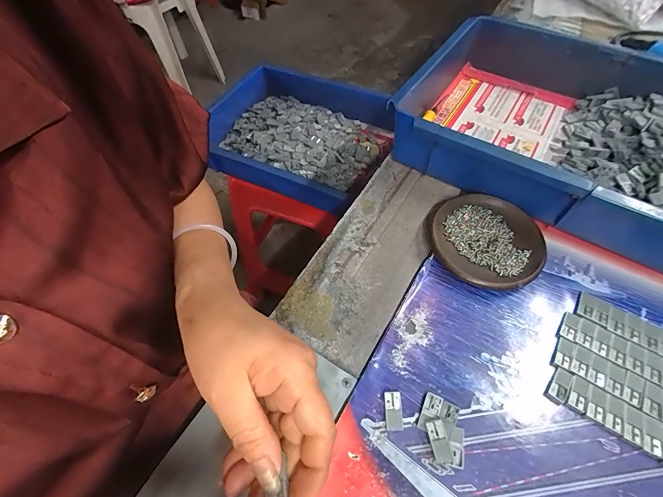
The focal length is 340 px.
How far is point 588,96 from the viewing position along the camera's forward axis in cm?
47.1

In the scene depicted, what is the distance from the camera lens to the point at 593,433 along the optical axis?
0.877 feet

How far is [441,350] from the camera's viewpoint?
0.994ft

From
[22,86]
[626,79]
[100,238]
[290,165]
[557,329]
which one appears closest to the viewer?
[22,86]

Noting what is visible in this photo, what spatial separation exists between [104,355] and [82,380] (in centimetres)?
1.6

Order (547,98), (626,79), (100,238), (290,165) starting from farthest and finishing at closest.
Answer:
(290,165)
(547,98)
(626,79)
(100,238)

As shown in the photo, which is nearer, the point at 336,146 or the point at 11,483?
the point at 11,483

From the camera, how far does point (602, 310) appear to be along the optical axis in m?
0.319

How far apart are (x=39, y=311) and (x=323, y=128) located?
1.983 feet

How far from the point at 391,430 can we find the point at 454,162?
0.888ft

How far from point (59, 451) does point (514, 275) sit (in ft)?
1.199

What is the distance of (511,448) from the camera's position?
0.860 feet

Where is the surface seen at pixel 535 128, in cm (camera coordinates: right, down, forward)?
(27.7, -16.3, 46.5)

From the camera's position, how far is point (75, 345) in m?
0.185

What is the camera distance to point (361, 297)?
1.094ft

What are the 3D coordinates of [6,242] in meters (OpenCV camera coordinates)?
(-0.165, -0.003, 0.173)

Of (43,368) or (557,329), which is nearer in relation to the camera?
(43,368)

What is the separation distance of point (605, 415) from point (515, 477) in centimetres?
9.3

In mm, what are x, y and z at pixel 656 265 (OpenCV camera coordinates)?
(320, 16, 337)

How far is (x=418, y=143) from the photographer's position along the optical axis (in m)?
0.377

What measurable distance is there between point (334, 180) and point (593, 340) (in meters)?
0.451

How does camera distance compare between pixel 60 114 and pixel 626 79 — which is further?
pixel 626 79

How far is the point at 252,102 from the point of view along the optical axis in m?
0.768
